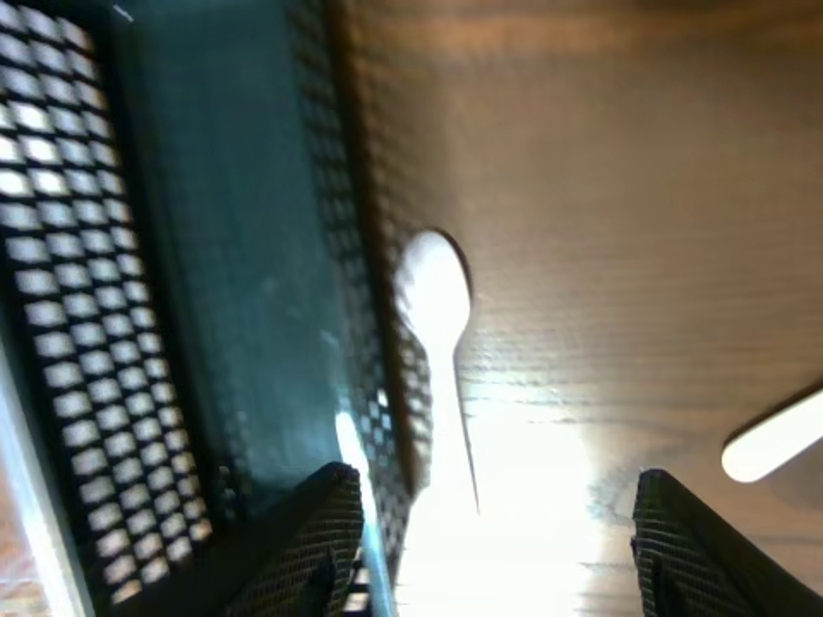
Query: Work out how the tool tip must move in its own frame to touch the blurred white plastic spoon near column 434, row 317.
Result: Move 1.2 inches to the left, 1.7 inches down and 6.6 inches forward.
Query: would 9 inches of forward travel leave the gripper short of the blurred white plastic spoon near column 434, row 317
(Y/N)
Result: N.
